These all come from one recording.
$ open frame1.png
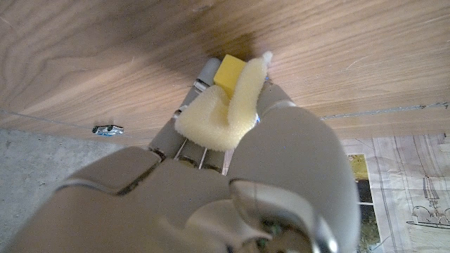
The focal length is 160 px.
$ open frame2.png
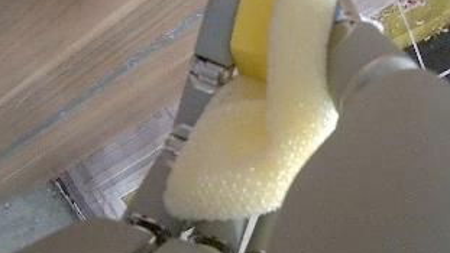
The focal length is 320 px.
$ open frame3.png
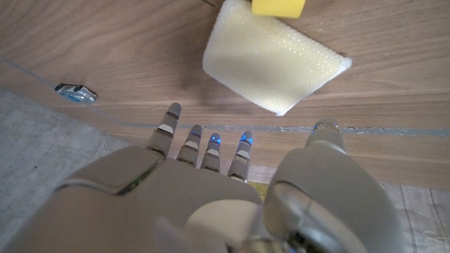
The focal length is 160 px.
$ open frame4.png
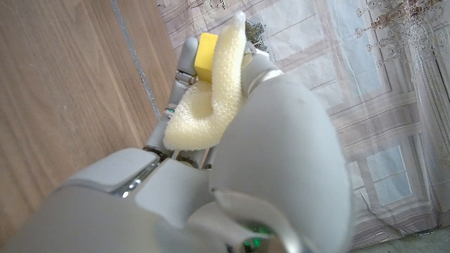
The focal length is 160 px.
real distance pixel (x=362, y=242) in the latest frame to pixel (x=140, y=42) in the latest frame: 0.90 m
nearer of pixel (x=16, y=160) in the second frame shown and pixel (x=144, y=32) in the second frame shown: pixel (x=144, y=32) in the second frame shown
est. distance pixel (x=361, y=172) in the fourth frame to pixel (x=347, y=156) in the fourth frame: 0.07 m
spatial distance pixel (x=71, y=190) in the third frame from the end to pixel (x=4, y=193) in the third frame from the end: 0.16 m
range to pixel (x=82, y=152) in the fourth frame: 0.15 m
